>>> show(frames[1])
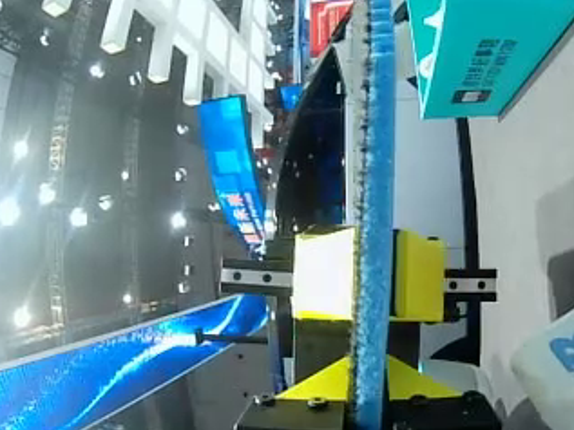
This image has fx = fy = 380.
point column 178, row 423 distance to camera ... 6.36 m.
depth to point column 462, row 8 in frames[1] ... 0.29 m.
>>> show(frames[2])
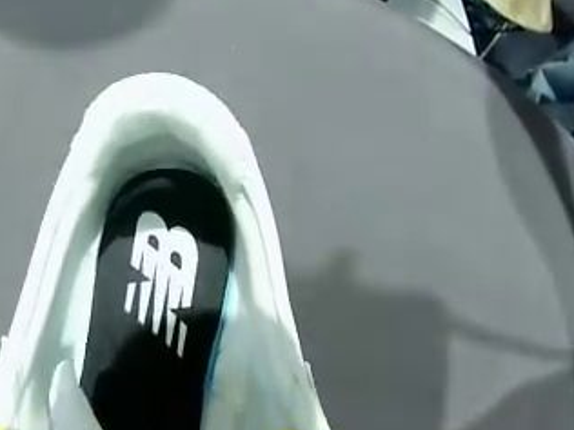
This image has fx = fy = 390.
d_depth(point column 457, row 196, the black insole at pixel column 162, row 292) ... 0.11 m.
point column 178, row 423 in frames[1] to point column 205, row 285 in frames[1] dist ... 2.75 m.
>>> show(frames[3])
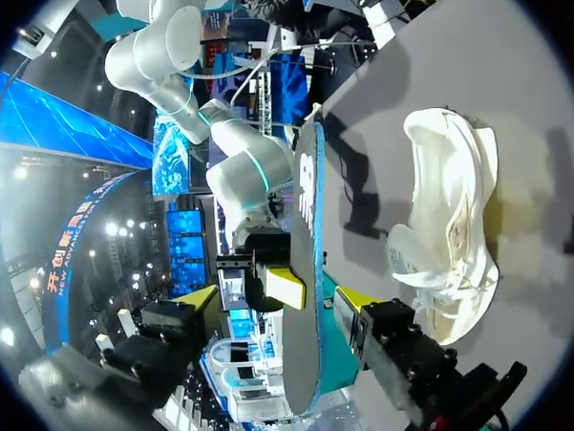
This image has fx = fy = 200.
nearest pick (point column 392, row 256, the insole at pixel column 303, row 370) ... The insole at pixel column 303, row 370.
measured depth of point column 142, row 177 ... 4.99 m.
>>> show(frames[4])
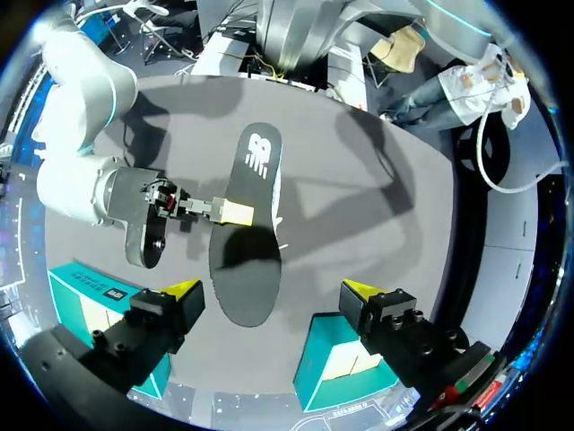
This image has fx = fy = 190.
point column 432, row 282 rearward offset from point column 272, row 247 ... 0.34 m.
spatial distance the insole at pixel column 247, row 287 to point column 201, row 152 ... 0.34 m.
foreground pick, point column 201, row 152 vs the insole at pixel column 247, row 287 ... The insole at pixel column 247, row 287.
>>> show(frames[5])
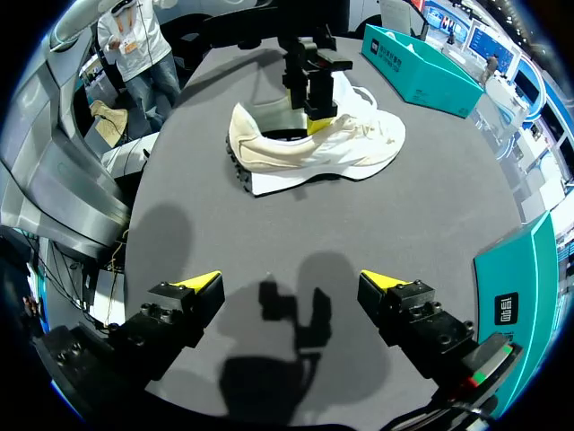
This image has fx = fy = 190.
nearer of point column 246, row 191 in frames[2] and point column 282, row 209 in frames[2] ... Point column 246, row 191 in frames[2].
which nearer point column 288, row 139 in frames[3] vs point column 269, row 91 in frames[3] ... Point column 288, row 139 in frames[3].
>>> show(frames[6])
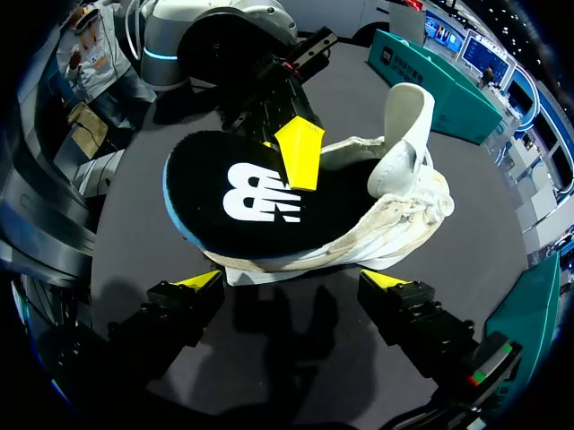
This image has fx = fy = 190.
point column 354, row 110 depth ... 0.31 m.
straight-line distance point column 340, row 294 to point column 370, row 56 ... 0.68 m.
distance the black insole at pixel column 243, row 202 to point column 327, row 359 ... 0.18 m.
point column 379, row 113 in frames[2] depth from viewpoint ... 0.26 m.
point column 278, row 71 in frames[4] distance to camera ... 0.68 m.
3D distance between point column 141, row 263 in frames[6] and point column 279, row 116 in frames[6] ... 0.22 m.
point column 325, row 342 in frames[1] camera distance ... 0.18 m.
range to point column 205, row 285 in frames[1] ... 7.14 m.
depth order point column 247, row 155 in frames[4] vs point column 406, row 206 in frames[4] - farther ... Point column 406, row 206 in frames[4].
